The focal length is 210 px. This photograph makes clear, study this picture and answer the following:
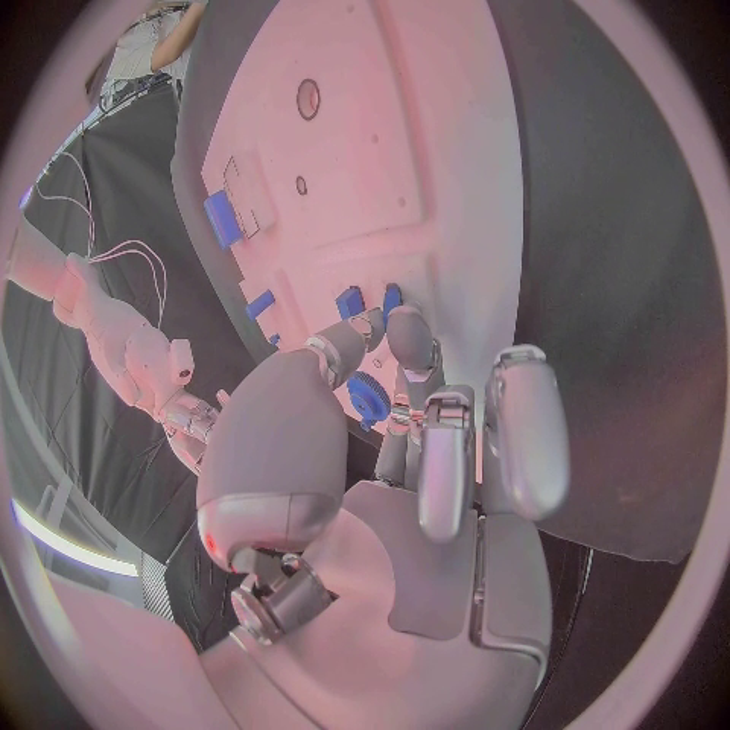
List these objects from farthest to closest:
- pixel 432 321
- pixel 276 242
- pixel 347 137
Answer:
pixel 276 242, pixel 432 321, pixel 347 137

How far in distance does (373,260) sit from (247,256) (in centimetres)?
23.1

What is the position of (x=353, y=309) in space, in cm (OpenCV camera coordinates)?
(-1.1, -3.6, 15.2)

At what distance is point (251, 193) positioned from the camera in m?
0.149

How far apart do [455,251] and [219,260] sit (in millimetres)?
488

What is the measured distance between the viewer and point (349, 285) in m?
0.159

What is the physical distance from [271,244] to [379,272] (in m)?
0.145

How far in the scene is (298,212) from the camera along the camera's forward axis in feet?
0.471

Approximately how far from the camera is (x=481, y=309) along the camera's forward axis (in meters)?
0.108

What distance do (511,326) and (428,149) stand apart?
3.47 inches

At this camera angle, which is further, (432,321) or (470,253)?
(432,321)

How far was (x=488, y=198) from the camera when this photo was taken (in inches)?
2.90

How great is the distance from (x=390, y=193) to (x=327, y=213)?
0.052 m

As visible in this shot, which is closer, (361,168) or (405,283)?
(361,168)

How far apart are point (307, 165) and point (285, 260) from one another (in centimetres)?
10.3

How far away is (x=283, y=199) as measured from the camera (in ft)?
0.485

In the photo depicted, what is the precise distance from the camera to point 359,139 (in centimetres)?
8.4

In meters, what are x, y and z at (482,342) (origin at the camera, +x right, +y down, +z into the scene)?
(0.074, -0.013, 0.119)

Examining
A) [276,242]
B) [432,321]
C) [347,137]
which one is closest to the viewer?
[347,137]

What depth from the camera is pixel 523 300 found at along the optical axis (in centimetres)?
9.3

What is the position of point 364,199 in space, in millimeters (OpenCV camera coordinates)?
(-2, -79, 106)

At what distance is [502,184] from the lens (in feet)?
0.218

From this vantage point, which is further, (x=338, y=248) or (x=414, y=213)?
(x=338, y=248)
